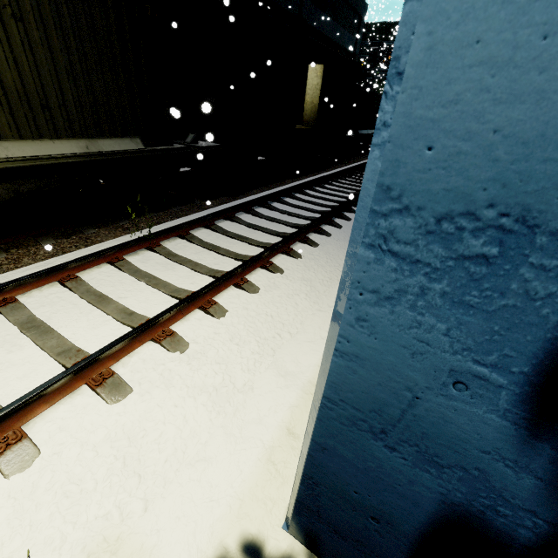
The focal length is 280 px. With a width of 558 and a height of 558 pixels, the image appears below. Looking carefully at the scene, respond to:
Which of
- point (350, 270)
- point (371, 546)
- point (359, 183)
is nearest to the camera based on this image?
point (350, 270)

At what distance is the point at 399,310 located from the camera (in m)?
0.88

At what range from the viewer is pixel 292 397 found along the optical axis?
3.03 meters

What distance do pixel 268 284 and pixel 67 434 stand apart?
3077 millimetres

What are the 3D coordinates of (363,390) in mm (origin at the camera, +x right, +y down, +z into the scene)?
(330, 437, 1096)

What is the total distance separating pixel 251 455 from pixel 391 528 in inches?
55.5

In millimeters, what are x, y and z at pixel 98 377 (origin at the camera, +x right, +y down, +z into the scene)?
(-1788, 978, 2758)

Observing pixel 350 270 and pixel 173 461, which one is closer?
pixel 350 270

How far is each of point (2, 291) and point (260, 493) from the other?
4.08 meters

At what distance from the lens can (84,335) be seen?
11.1 feet

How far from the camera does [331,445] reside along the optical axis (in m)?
1.35

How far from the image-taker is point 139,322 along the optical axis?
3.54 meters

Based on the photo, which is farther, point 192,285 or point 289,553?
point 192,285

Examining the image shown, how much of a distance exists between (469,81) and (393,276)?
0.49m

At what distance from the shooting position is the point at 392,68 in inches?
26.4

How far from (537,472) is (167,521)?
2335 millimetres

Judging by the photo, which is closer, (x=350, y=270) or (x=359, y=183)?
(x=350, y=270)

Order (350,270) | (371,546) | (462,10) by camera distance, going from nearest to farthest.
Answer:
1. (462,10)
2. (350,270)
3. (371,546)

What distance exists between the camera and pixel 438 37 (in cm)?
58

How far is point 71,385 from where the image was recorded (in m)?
2.65

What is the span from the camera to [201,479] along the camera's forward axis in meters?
2.30

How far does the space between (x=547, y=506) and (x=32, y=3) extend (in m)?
7.77

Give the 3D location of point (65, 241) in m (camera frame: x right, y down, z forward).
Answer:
(-4.24, -0.74, 5.55)
